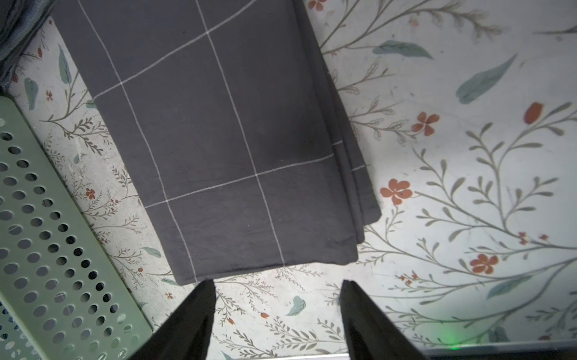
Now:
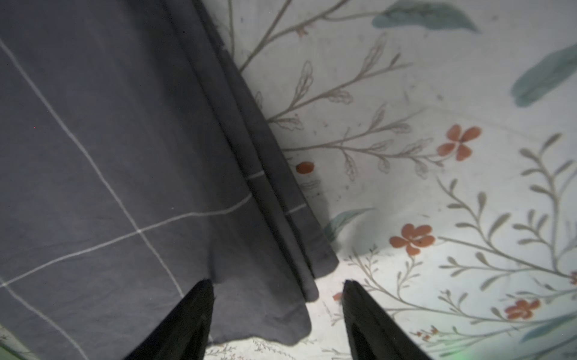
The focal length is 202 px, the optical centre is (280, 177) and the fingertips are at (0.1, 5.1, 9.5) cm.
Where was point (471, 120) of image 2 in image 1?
[432, 110]
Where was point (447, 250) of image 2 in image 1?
[421, 203]
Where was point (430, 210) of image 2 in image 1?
[408, 170]
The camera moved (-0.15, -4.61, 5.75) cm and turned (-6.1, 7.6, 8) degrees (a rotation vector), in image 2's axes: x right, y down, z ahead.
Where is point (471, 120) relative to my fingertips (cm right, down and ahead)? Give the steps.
Same point in image 1: (432, 110)
Lens distortion: small
Without the rotation = (432, 110) rotated by (6.1, -7.6, -8) degrees = (388, 74)
Parallax in x = 388 - 471 = -83 px
Pixels from centre = 388 - 280 = 108 px
Depth = (focal length · move right - pixels from centre · move ahead) / parallax = (202 · (-0.15) - 108 · 5.75) / (-83) = (-30.3 - 621) / (-83) = -651.3 / (-83) = 7.8 cm
Right of the camera = (x - centre x) · depth / focal length = (471 - 280) · 7.8 / 202 = 7.4 cm
Down from the camera = (y - centre y) · depth / focal length = (120 - 177) · 7.8 / 202 = -2.2 cm
Offset = (right, down, depth) - fingertips = (7.4, -2.2, 7.8) - (0.1, 5.1, 9.5) = (7.3, -7.3, -1.7) cm
Would closing now pinch that exact spot? no
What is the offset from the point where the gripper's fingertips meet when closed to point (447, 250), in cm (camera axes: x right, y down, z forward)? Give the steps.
Same point in image 1: (421, 203)
Lens distortion: small
Without the rotation = (421, 203) rotated by (6.1, -7.6, -8) degrees = (385, 164)
Parallax in y = 164 - 250 = -86 px
Pixels from centre = 164 - 177 = -13 px
Depth = (focal length · move down - pixels from centre · move ahead) / parallax = (202 · (-4.61) - (-13) · 5.75) / (-86) = (-931.22 - (-74.75)) / (-86) = -856.47 / (-86) = 10.0 cm
Right of the camera ≈ 8.3 cm
Down from the camera ≈ 3.4 cm
Offset = (right, down, depth) - fingertips = (8.3, 3.4, 10.0) - (0.1, 5.1, 9.5) = (8.2, -1.7, 0.5) cm
Would closing now pinch that exact spot? no
